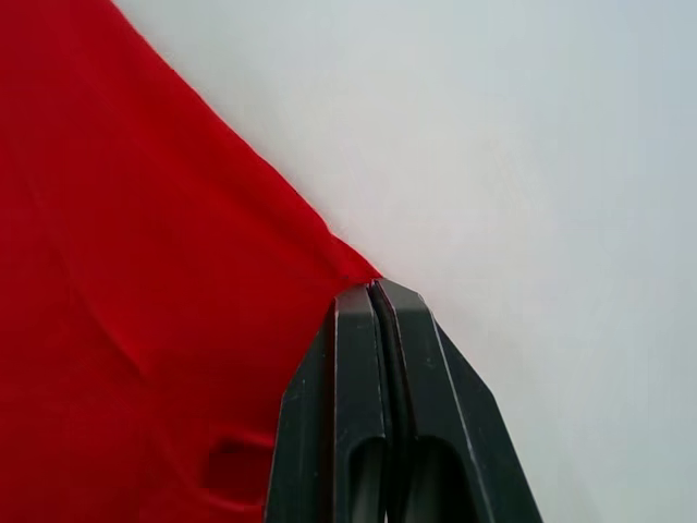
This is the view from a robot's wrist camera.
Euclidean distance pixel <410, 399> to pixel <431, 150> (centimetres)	7.6
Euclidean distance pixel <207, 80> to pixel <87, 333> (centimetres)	7.7
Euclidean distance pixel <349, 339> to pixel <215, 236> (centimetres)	5.3
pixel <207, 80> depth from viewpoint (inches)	4.9
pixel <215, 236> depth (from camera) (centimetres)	10.5
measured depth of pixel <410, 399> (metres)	0.059
